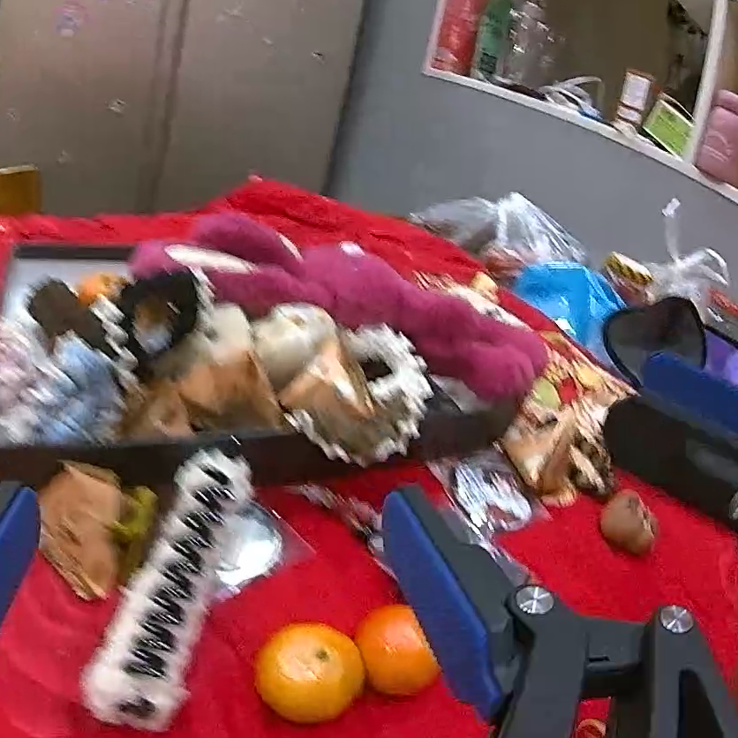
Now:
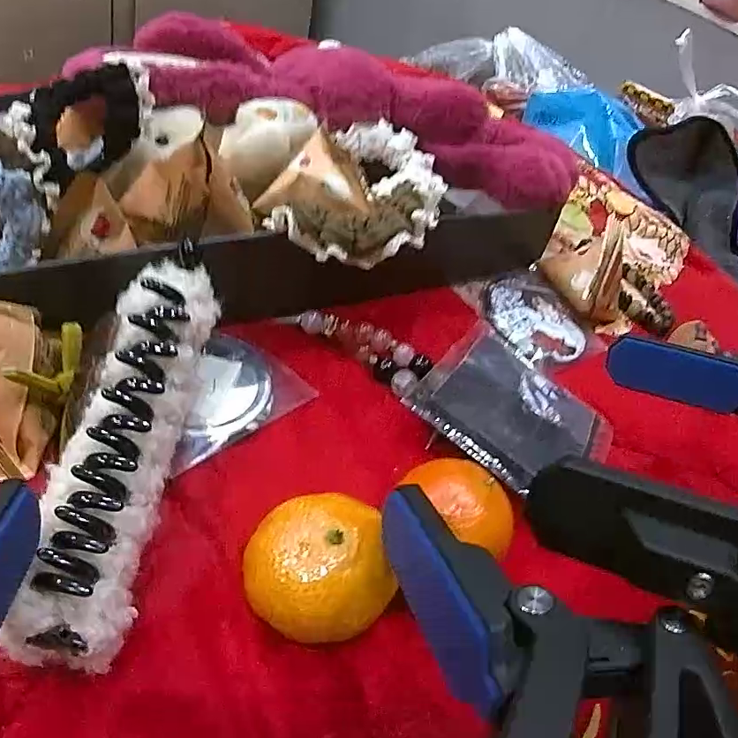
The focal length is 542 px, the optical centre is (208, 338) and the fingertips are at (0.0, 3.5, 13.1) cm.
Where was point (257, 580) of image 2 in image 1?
[265, 678]
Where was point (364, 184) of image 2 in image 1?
[365, 391]
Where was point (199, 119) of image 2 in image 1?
[243, 319]
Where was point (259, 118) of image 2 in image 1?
[290, 324]
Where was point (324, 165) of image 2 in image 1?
[338, 373]
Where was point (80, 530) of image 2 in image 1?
[153, 636]
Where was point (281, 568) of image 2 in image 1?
[282, 671]
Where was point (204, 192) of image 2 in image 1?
[247, 395]
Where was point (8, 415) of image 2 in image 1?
[91, 550]
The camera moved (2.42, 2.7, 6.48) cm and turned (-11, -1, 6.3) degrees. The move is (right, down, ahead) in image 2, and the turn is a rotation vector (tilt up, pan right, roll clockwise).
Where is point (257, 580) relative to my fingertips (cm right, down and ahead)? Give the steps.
Same point in image 1: (265, 678)
Lens distortion: too large to triangulate
Depth by eye ≈ 11.9 cm
Right of the camera ≈ 1.2 cm
Down from the camera ≈ 5.7 cm
From the fingertips = (right, down, depth) − fingertips = (1.2, 5.7, 11.9) − (0.0, 3.5, 13.1) = (1.2, 2.2, -1.2) cm
Is that point where the fingertips would close? no
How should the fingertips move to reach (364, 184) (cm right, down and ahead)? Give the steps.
Same point in image 1: (365, 391)
Lens distortion: too large to triangulate
Depth by eye ≈ 20.3 cm
Right of the camera ≈ 6.2 cm
Down from the camera ≈ -6.1 cm
From the fingertips = (right, down, depth) − fingertips = (6.2, -6.1, 20.3) − (0.0, 3.5, 13.1) = (6.2, -9.6, 7.2) cm
Is that point where the fingertips would close? no
